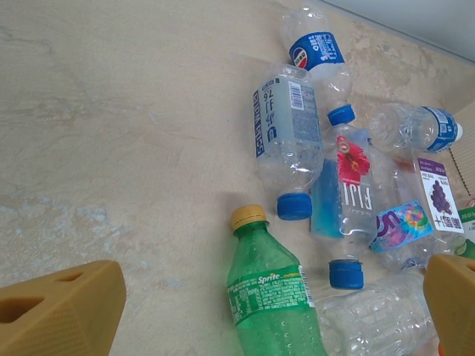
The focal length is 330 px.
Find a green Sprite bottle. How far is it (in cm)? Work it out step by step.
Pixel: (270, 292)
Opposite edges: (228, 295), (304, 275)
Size in the image = sqrt((304 - 228)^2 + (295 - 275)^2) = 79 px
Real size ≈ 5.9 cm
Depth = focal length * real size / size in the image = 330 * 5.9 / 79 = 24.6 cm
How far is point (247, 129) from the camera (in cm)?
35.8
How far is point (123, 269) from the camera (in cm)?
24.5
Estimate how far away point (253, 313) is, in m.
0.232
